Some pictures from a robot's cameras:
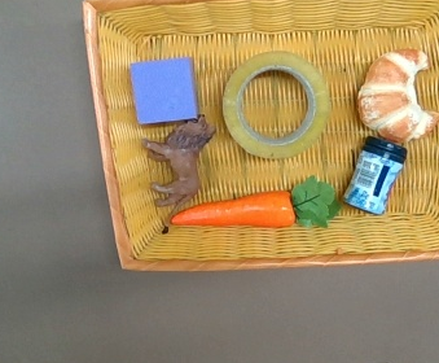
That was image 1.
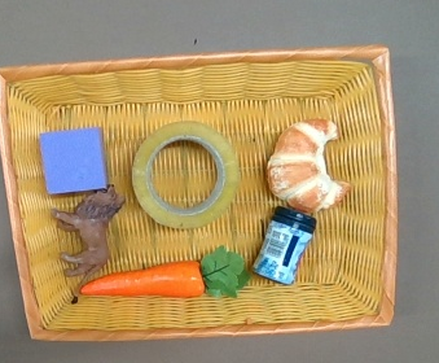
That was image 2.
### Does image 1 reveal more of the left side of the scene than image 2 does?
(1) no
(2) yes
2

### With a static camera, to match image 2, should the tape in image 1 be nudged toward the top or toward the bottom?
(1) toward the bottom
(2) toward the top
1

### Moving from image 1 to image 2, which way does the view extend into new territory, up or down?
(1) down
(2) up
2

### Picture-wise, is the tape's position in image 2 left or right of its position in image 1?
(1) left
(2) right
1

